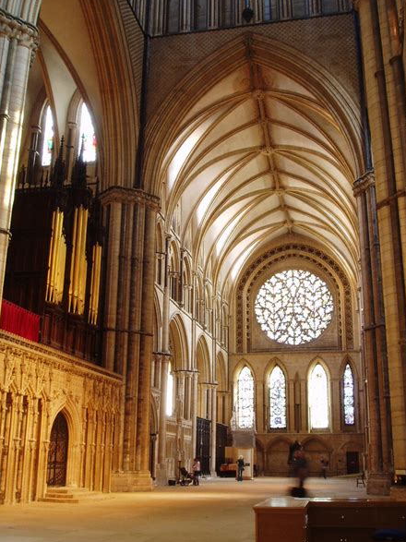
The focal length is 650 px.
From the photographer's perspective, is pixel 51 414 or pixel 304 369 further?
pixel 304 369

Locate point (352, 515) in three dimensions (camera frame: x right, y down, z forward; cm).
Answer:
(140, 229, 609)

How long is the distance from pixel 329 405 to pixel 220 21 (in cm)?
2380

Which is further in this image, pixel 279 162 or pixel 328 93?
pixel 279 162

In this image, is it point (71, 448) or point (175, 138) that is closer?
point (71, 448)

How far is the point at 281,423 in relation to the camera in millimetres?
39373

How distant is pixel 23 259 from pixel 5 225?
4.68m

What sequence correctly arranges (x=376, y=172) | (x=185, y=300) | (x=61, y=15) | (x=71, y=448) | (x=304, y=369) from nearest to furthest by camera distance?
(x=376, y=172) < (x=71, y=448) < (x=61, y=15) < (x=185, y=300) < (x=304, y=369)

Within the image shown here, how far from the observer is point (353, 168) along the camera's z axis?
78.1 feet

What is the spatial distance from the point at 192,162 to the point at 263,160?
5.26 meters

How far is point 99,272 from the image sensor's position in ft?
64.8

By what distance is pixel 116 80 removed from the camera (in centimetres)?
2211

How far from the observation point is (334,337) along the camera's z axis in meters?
39.9

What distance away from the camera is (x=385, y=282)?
13088 mm

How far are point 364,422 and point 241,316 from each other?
10856 mm

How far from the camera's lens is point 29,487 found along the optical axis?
14.1 m

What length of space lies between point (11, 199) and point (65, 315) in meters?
5.75

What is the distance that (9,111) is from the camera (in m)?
12.8

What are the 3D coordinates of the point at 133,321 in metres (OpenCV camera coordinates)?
(-2.23, 1.62, 20.73)

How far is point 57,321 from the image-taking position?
1721 cm

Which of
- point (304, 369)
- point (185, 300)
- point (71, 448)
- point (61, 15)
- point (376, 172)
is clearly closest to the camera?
point (376, 172)

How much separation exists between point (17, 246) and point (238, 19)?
12323mm

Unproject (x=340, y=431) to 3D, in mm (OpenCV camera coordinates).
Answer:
(8071, 9392, 37967)
